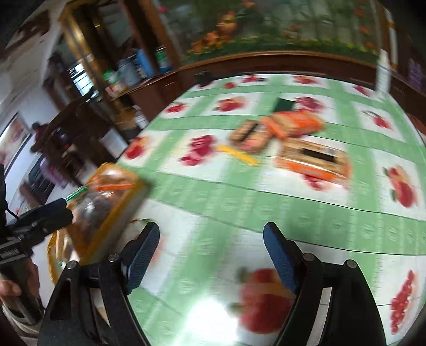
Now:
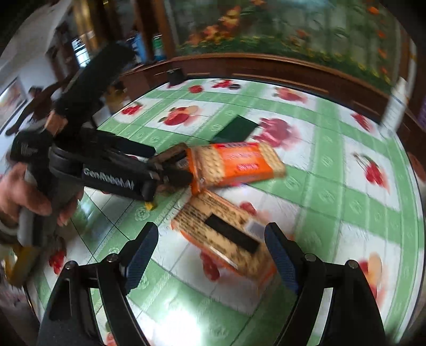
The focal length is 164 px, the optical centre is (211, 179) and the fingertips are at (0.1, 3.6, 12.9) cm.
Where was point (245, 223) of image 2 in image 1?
[321, 149]
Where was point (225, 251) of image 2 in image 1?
[320, 164]
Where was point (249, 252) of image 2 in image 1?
[332, 162]
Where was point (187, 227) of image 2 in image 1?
[293, 159]
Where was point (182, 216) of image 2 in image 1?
[285, 153]
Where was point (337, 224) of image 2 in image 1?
[368, 149]
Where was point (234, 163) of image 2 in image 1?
[299, 120]
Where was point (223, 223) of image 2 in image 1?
[311, 151]
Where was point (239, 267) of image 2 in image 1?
[331, 171]
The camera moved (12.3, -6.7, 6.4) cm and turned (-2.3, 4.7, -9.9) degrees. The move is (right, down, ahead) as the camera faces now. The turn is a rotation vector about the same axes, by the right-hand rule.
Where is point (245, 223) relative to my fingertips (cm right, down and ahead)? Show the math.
Same point in image 1: (321, 149)
Lens distortion: too large to triangulate
Depth ≈ 15.0 cm
Right of the camera = (x − centre x) × depth ÷ focal length = (245 − 211) × 15.0 ÷ 164 = 3.1 cm
Down from the camera = (y − centre y) × depth ÷ focal length = (223 − 179) × 15.0 ÷ 164 = 4.0 cm
Offset = (right, down, depth) − fingertips = (3.1, 4.0, 15.0) − (0.1, 3.6, 12.9) = (3.0, 0.4, 2.1) cm
Between the fingers? no
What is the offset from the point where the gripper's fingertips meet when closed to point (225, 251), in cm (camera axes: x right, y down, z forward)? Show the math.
Same point in image 1: (320, 164)
Lens distortion: too large to triangulate
Depth ≈ 13.6 cm
Right of the camera ≈ 1.3 cm
Down from the camera ≈ 6.4 cm
Offset = (right, down, depth) − fingertips = (1.3, 6.4, 13.6) − (0.1, 3.6, 12.9) = (1.2, 2.8, 0.7) cm
Between the fingers? no
